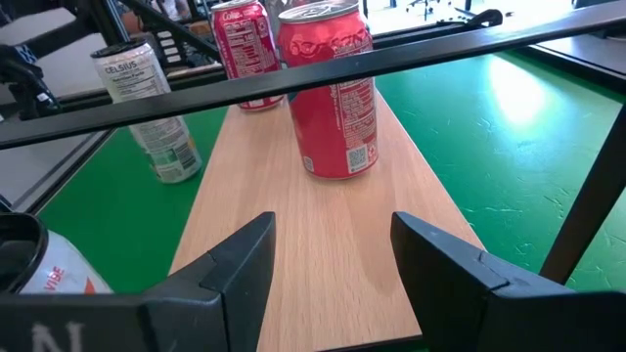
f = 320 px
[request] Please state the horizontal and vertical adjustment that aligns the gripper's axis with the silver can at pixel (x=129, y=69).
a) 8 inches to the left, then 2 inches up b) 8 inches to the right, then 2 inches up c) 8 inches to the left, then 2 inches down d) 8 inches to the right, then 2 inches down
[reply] a)
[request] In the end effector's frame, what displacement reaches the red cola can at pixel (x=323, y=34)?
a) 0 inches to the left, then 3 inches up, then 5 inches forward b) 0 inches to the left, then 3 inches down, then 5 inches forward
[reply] a)
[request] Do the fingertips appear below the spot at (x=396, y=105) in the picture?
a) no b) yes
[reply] b)
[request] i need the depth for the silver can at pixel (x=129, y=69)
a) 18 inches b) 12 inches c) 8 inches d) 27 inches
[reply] b)
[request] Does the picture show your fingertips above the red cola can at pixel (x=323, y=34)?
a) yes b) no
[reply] b)
